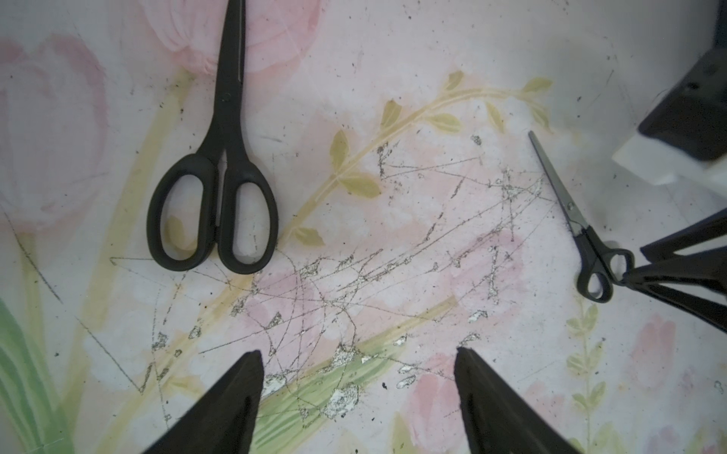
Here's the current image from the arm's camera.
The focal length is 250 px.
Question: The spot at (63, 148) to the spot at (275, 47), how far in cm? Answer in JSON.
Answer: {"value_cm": 13.3}

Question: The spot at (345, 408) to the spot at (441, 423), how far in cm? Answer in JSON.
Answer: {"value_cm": 7.8}

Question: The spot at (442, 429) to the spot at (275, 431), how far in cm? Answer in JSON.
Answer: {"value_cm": 12.5}

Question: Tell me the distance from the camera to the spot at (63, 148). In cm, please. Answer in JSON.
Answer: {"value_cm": 14.3}

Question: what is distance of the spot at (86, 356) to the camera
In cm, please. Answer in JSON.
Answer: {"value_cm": 14.9}

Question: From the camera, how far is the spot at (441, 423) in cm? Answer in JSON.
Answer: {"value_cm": 19.7}

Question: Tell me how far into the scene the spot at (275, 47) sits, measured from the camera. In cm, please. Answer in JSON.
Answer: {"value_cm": 16.5}

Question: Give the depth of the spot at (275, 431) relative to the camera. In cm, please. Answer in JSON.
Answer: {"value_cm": 17.2}

